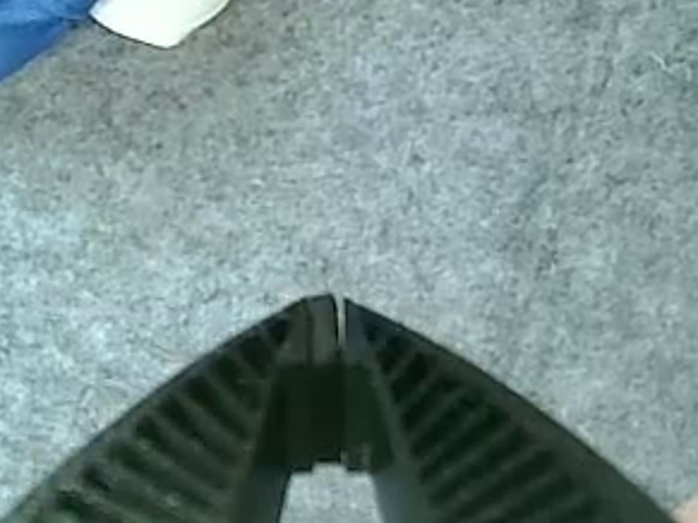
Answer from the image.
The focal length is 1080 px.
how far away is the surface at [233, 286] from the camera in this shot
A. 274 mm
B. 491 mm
A.
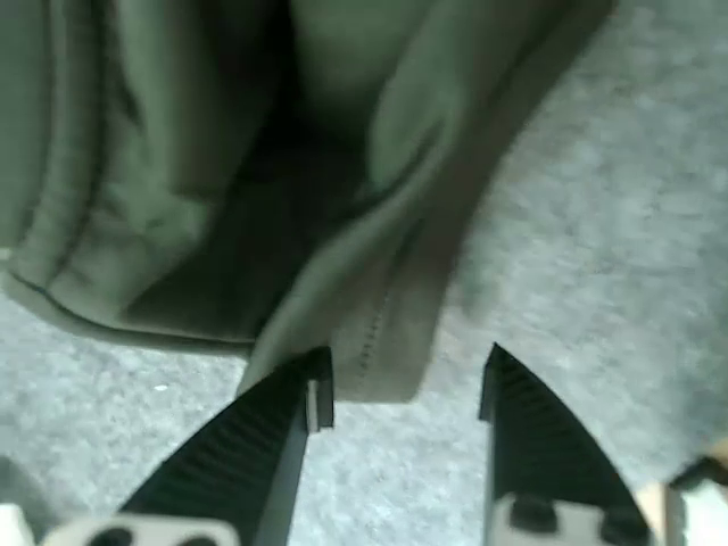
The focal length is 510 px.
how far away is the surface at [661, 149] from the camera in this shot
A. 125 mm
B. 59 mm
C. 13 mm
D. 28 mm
A.
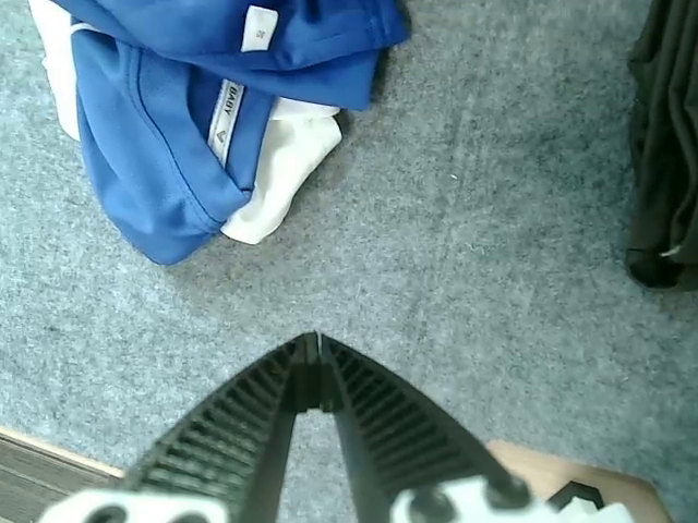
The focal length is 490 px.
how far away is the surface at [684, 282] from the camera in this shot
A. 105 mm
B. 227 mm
B.
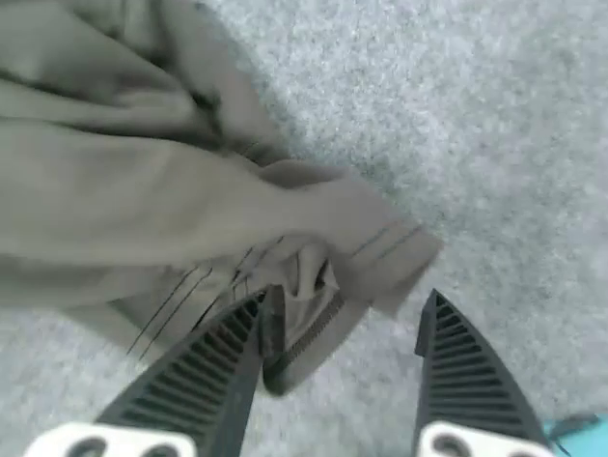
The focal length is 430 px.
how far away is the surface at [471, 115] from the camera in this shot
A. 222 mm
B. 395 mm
A.
